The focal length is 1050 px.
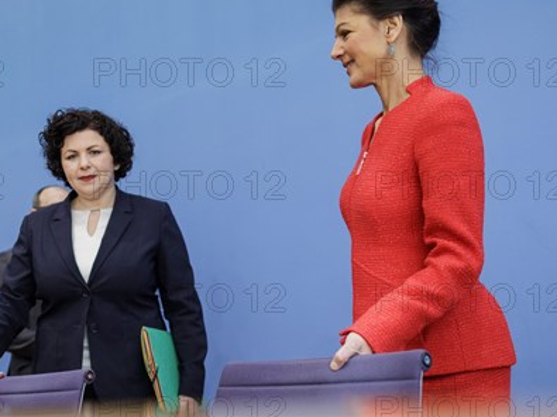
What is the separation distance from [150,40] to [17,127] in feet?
3.49

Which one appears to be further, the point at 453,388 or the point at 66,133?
the point at 66,133

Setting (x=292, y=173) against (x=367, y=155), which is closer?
(x=367, y=155)

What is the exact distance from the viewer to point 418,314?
158cm

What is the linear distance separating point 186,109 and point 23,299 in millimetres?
1792

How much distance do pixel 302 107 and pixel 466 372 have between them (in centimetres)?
238

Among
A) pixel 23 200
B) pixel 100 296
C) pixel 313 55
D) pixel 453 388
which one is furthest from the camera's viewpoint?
pixel 23 200

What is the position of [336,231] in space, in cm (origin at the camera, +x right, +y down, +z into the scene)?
(21, 8, 376)

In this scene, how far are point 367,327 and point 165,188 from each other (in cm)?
284

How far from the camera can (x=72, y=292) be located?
2639mm

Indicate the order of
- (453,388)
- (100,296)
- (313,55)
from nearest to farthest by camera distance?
(453,388) → (100,296) → (313,55)

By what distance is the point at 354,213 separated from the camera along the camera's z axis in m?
1.76

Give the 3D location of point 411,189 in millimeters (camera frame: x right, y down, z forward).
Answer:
(213, -31, 1710)

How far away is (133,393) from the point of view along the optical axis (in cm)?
257

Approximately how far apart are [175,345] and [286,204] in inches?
51.8

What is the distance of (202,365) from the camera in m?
2.72

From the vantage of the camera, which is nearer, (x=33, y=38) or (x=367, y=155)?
(x=367, y=155)

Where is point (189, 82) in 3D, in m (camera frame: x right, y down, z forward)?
(-0.36, -0.52, 4.32)

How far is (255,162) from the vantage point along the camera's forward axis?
4.02m

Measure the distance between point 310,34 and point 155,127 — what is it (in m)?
0.88

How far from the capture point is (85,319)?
2.61m

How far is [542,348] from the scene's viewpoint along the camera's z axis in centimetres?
311

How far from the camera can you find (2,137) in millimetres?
5304
